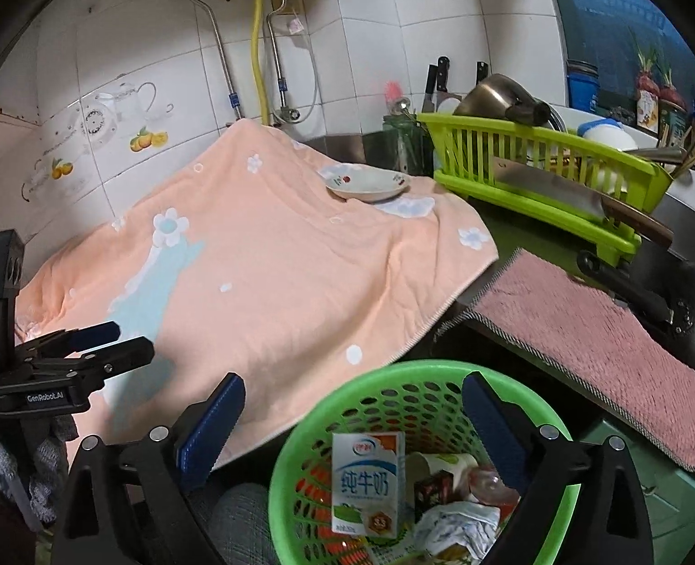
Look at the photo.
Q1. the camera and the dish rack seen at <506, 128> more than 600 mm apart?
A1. no

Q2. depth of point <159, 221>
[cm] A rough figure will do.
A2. approximately 54 cm

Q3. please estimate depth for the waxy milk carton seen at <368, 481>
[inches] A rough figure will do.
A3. approximately 8 in

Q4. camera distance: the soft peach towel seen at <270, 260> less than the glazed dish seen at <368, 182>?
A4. yes

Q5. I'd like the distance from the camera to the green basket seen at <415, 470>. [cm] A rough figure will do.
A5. approximately 25 cm

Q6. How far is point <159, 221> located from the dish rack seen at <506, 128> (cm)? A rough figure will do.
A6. approximately 71 cm

